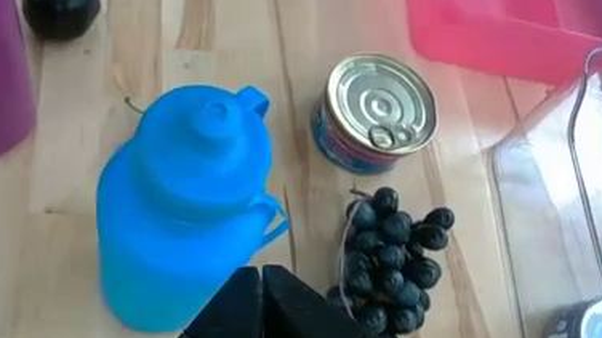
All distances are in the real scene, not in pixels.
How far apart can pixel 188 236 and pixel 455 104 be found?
1.143 feet

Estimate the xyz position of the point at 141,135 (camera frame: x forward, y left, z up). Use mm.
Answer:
(172, 54, 11)

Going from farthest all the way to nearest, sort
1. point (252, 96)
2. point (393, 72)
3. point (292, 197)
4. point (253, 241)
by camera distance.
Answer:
point (393, 72) → point (292, 197) → point (253, 241) → point (252, 96)

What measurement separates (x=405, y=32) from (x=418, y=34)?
19 mm

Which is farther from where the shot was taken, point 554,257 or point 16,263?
point 554,257

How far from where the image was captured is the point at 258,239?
0.696 feet

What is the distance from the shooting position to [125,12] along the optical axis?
0.406 m

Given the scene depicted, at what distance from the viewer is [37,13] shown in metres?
0.345

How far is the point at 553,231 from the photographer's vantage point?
44.9cm

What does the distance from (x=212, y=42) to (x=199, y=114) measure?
0.895 ft

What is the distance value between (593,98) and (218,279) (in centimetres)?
46.5

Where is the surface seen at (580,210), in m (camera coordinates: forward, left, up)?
(0.470, -0.229, -0.036)

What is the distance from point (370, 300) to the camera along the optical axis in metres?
0.331

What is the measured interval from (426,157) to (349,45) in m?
0.117

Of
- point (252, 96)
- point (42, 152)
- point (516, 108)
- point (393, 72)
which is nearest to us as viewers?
point (252, 96)

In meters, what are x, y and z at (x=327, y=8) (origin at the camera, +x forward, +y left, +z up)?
(0.480, -0.021, 0.141)

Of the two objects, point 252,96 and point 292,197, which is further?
point 292,197

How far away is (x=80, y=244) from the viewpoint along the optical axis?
0.314m

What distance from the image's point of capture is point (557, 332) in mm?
385

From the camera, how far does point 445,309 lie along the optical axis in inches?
15.09

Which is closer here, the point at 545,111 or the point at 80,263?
the point at 80,263

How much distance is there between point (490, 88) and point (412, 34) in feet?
0.279

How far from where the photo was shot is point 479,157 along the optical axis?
45.9cm
